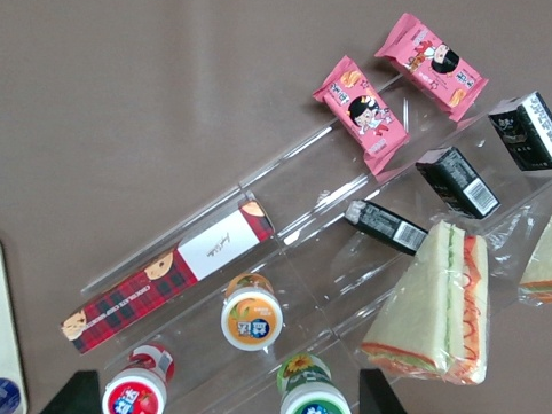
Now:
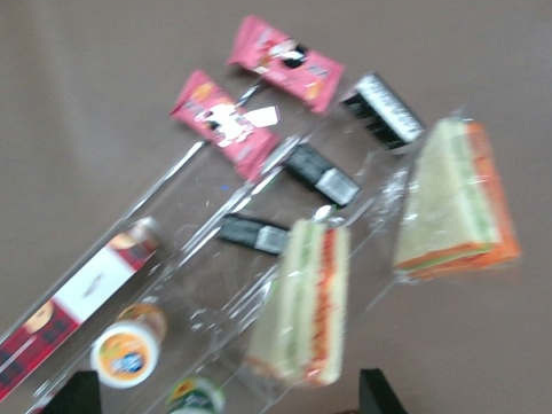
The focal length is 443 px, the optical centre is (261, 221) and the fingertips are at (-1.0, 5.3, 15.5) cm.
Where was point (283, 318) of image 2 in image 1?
[439, 312]
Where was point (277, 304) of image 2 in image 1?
[431, 298]
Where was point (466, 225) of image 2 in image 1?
out of view
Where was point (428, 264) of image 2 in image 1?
out of view
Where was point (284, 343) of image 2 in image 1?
[441, 337]
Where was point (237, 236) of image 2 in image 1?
[377, 226]
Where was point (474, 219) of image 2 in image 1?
out of view
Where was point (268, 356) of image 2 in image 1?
[417, 346]
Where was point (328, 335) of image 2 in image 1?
[476, 337]
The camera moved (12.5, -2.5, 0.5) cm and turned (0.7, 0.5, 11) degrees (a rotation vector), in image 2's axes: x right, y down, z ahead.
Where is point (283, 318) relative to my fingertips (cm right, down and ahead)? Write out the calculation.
Same point in image 1: (439, 312)
Lens distortion: small
Corrected for the turn = (439, 312) rotated by (-0.7, -0.5, -11) degrees = (449, 282)
Parallax in x = 449 − 283 = 166 px
Pixels from centre = 449 − 261 = 188 px
Depth = (focal length × move right − pixels from centre × move ahead) ÷ parallax = (443 × 12.5 − 188 × 0.5) ÷ 166 = (5537.5 − 94) ÷ 166 = 5443.5 ÷ 166 = 32.8 cm
Right of the camera = (x − centre x) × depth ÷ focal length = (283 − 261) × 32.8 ÷ 443 = 1.6 cm
Down from the camera = (y − centre y) × depth ÷ focal length = (318 − 221) × 32.8 ÷ 443 = 7.2 cm
Offset = (right, down, depth) − fingertips = (1.6, 7.2, 32.8) − (-1.0, 5.3, 15.5) = (2.6, 1.9, 17.3) cm
Would the fingertips close on that exact spot? no
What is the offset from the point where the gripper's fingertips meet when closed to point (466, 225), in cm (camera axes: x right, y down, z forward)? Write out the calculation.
Same point in image 1: out of view, so can't triangulate
Depth ≈ 31.6 cm
Right of the camera = (x − centre x) × depth ÷ focal length = (466 − 261) × 31.6 ÷ 443 = 14.6 cm
Down from the camera = (y − centre y) × depth ÷ focal length = (225 − 221) × 31.6 ÷ 443 = 0.3 cm
Offset = (right, down, depth) − fingertips = (14.6, 0.3, 31.6) − (-1.0, 5.3, 15.5) = (15.6, -5.0, 16.1) cm
Would the fingertips close on that exact spot? no
